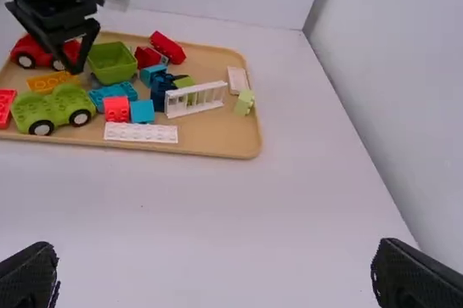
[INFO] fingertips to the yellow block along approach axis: 36.7 centimeters.
